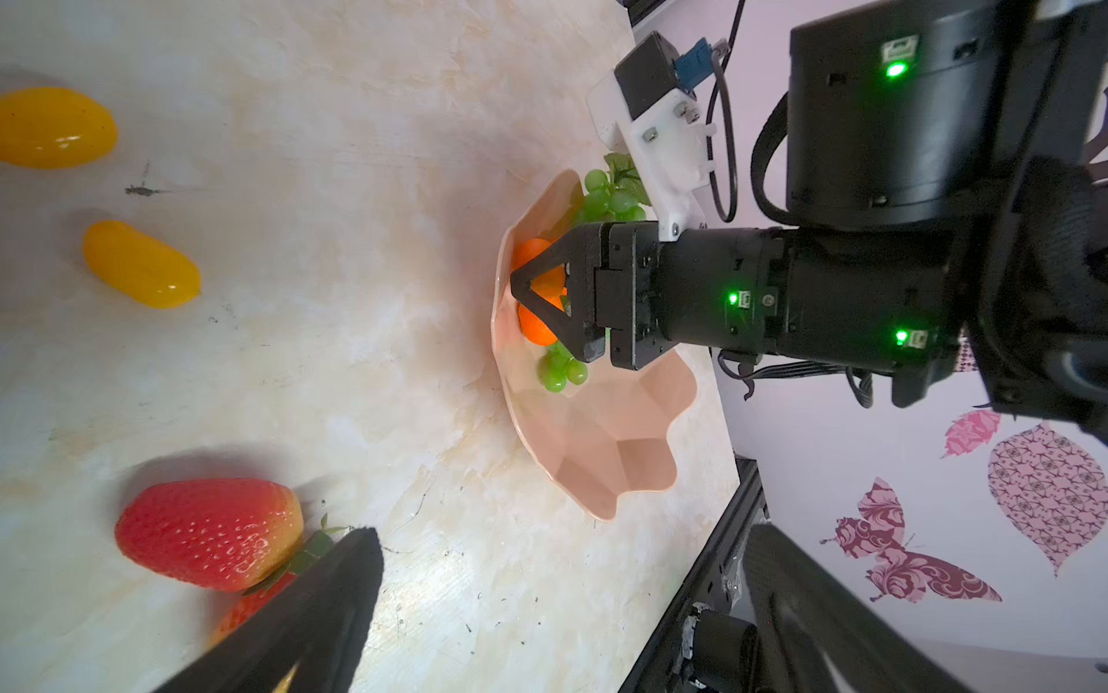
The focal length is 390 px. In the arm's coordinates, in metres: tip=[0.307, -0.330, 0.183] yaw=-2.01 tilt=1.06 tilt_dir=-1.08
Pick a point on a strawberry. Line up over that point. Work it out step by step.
Strawberry: at (209, 532)
Spot straight below the gripper: (329, 506)
Gap right in the picture ≈ -0.050 m
Gap up in the picture ≈ -0.004 m
Picture right, in the arm's axes = (cos(yaw), sin(yaw)) = (cos(-2.01), sin(-2.01)) = (-0.425, -0.905)
Picture up, in the arm's axes = (-sin(yaw), cos(yaw)) = (0.905, -0.425)
Move = gap right × picture right + gap up × picture up = -0.050 × (-0.425, -0.905) + (-0.004) × (0.905, -0.425) = (0.018, 0.047) m
Target = tip + move = (0.307, -0.330) + (0.018, 0.047) = (0.325, -0.283) m
Distance to move = √(0.018² + 0.047²) = 0.050 m
Already lined up (within 0.02 m)? 0.050 ≥ 0.02, so no
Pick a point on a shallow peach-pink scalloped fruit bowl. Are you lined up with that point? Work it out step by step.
Shallow peach-pink scalloped fruit bowl: at (594, 431)
Spot straight below the gripper: (329, 506)
Gap right in the picture ≈ 0.200 m
Gap up in the picture ≈ 0.045 m
Picture right, in the arm's axes = (cos(yaw), sin(yaw)) = (cos(-2.01), sin(-2.01)) = (-0.425, -0.905)
Picture up, in the arm's axes = (-sin(yaw), cos(yaw)) = (0.905, -0.425)
Move = gap right × picture right + gap up × picture up = 0.200 × (-0.425, -0.905) + 0.045 × (0.905, -0.425) = (-0.044, -0.200) m
Target = tip + move = (0.307, -0.330) + (-0.044, -0.200) = (0.263, -0.530) m
Distance to move = √((-0.044)² + (-0.200)²) = 0.205 m
Lined up (within 0.02 m)? 0.205 ≥ 0.02, so no
